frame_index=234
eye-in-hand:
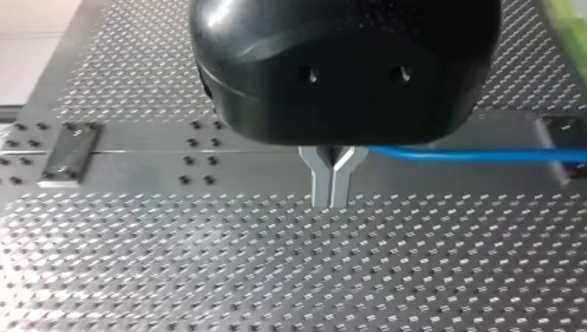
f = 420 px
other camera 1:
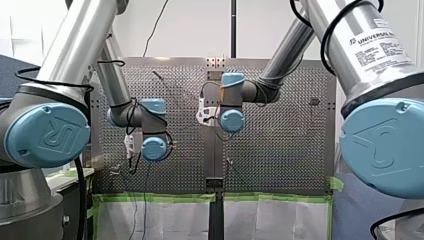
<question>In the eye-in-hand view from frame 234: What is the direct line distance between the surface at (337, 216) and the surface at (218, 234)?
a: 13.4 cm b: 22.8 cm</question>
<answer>a</answer>
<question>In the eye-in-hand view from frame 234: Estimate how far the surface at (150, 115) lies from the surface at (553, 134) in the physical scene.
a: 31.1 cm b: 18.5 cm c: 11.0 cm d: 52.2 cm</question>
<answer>d</answer>
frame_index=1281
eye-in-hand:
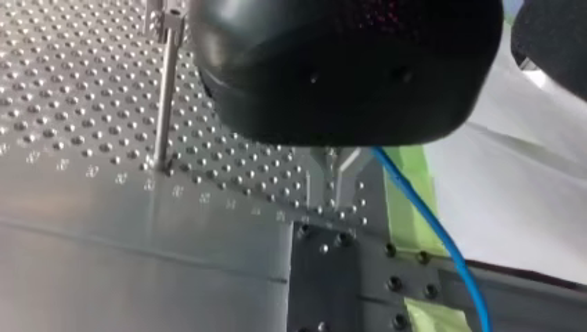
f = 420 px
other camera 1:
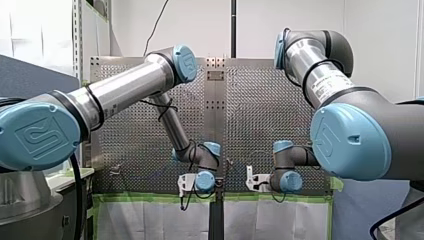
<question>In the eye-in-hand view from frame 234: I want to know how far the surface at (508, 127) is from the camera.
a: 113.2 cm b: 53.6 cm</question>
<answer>b</answer>
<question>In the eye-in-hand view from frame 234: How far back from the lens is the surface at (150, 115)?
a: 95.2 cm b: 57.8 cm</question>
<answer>b</answer>
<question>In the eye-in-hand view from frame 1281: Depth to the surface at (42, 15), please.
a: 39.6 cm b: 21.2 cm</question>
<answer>a</answer>
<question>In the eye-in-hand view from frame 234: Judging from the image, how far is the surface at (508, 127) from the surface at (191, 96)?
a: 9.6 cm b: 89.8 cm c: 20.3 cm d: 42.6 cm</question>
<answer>d</answer>
